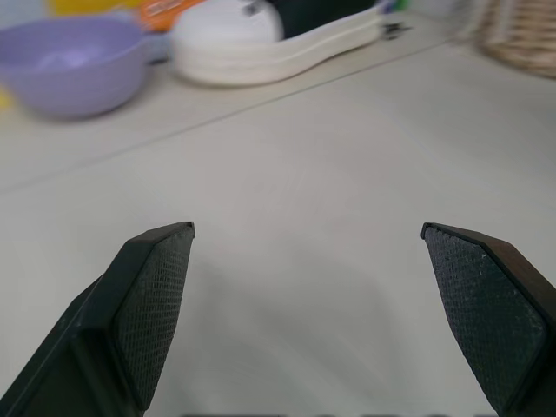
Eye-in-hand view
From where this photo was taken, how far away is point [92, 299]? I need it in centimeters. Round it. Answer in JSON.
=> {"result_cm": 6}
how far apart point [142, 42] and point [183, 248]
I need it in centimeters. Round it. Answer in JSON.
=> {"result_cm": 26}
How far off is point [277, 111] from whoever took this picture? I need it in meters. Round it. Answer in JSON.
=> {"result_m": 0.30}
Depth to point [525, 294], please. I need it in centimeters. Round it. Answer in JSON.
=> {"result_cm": 6}
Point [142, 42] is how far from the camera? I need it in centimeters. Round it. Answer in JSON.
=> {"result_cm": 29}
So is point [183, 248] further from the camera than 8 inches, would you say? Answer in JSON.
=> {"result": false}
